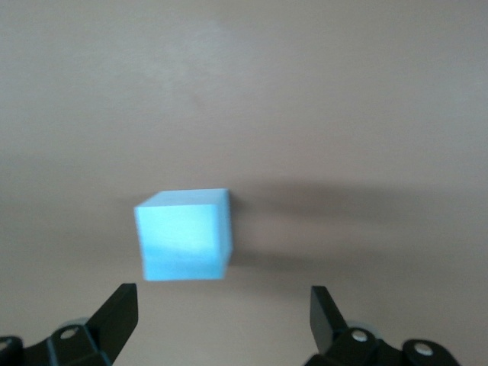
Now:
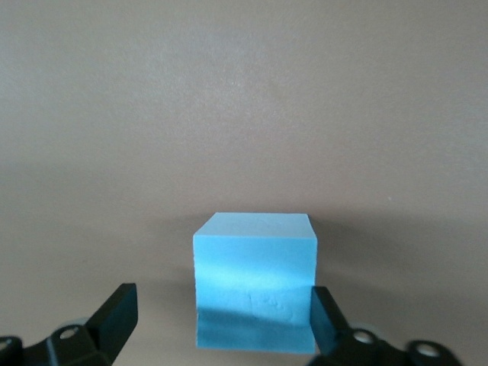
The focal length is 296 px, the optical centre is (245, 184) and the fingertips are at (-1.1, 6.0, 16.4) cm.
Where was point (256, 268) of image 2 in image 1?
[180, 227]
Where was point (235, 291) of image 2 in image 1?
[168, 243]
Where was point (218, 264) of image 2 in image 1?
[155, 227]
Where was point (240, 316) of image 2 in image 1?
[170, 259]
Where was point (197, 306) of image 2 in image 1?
[144, 255]
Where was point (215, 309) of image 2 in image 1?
[155, 255]
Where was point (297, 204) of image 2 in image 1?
[217, 181]
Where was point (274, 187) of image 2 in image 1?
[200, 170]
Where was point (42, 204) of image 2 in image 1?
[27, 191]
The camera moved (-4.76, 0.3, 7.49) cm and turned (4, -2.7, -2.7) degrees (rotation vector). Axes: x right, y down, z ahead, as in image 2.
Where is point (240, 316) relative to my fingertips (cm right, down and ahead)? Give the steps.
In image 1: (170, 259)
Lens distortion: small
Without the rotation = (170, 259) rotated by (-4, 2.7, 2.7) degrees = (179, 277)
Disparity in x = 179 − 240 = -61 px
Pixels from centre = 179 − 245 = -66 px
Depth = (focal length × move right − pixels from centre × move ahead) / disparity = (296 × (-4.76) − (-66) × 7.49) / (-61) = (-1408.96 − (-494.34)) / (-61) = -914.62 / (-61) = 15.0 cm
Right of the camera = (x − centre x) × depth / focal length = (240 − 245) × 15.0 / 296 = -0.3 cm
Down from the camera = (y − centre y) × depth / focal length = (316 − 184) × 15.0 / 296 = 6.7 cm
Offset = (right, down, depth) − fingertips = (-0.3, 6.7, 15.0) − (-1.1, 6.0, 16.4) = (0.8, 0.7, -1.4) cm
Between the fingers? yes
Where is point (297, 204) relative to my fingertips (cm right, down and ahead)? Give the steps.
In image 1: (217, 181)
Lens distortion: small
Without the rotation = (217, 181) rotated by (-4, 2.7, 2.7) degrees = (231, 201)
Disparity in x = 231 − 297 = -66 px
Pixels from centre = 231 − 245 = -14 px
Depth = (focal length × move right − pixels from centre × move ahead) / disparity = (296 × (-4.76) − (-14) × 7.49) / (-66) = (-1408.96 − (-104.86)) / (-66) = -1304.1 / (-66) = 19.8 cm
Right of the camera = (x − centre x) × depth / focal length = (297 − 245) × 19.8 / 296 = 3.5 cm
Down from the camera = (y − centre y) × depth / focal length = (204 − 184) × 19.8 / 296 = 1.3 cm
Offset = (right, down, depth) − fingertips = (3.5, 1.3, 19.8) − (-1.1, 6.0, 16.4) = (4.6, -4.7, 3.4) cm
Between the fingers? no
